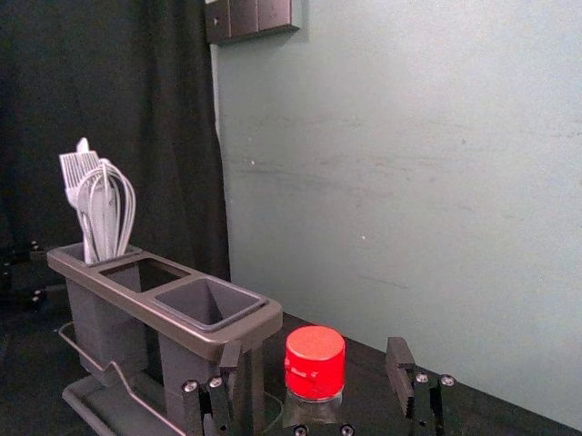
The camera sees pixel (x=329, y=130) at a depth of 30.0 inches.
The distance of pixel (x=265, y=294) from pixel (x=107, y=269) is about 28.6 inches.
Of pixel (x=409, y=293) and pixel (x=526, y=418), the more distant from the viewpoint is pixel (x=409, y=293).
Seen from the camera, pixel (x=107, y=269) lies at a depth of 11.3 inches.
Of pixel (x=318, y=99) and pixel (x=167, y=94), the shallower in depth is pixel (x=318, y=99).
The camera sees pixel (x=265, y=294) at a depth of 38.9 inches.
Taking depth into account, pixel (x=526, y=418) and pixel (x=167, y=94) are 35.8 inches apart.
